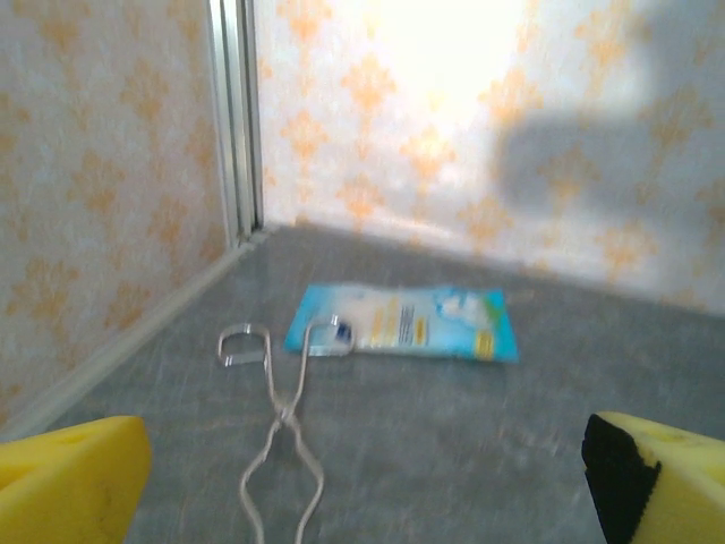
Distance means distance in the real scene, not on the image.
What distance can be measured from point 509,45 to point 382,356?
12.05 inches

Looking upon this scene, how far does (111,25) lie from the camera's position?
1.123ft

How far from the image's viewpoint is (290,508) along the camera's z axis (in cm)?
23.5

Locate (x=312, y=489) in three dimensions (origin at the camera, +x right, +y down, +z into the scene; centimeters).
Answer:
(-2.5, 11.9, 24.5)

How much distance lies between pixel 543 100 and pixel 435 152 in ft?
0.371

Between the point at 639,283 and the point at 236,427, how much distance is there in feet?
1.397

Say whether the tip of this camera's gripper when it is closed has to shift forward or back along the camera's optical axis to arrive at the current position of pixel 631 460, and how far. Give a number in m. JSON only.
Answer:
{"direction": "back", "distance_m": 0.017}

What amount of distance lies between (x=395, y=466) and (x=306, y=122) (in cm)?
38.3

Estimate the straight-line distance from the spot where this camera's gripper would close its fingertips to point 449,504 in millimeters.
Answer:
181

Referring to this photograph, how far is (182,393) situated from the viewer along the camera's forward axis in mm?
298

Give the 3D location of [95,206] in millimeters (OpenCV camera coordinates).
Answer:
(-215, -55, 364)

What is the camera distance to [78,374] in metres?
0.333

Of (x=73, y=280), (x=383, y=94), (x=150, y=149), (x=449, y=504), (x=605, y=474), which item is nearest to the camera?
(x=605, y=474)

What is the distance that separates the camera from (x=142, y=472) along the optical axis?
0.094 m

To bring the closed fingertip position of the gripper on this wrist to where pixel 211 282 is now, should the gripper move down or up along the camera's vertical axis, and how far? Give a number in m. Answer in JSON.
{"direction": "up", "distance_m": 0.026}

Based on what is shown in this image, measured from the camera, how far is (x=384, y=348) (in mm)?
338

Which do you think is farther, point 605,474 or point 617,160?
point 617,160

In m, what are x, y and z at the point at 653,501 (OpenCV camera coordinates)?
(0.048, 0.037, 0.072)

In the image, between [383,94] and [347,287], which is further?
[383,94]

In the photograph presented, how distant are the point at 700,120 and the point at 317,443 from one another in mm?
419

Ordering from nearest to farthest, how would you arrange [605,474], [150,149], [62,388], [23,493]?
[23,493] → [605,474] → [62,388] → [150,149]

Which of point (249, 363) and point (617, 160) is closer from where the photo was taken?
point (249, 363)

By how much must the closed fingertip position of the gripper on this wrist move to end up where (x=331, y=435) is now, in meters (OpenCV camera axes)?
(-0.017, 0.066, 0.183)

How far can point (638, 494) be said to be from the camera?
0.247 feet

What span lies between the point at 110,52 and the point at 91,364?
0.244 metres

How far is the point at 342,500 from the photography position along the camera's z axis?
240 millimetres

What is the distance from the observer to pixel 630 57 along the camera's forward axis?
38.3 centimetres
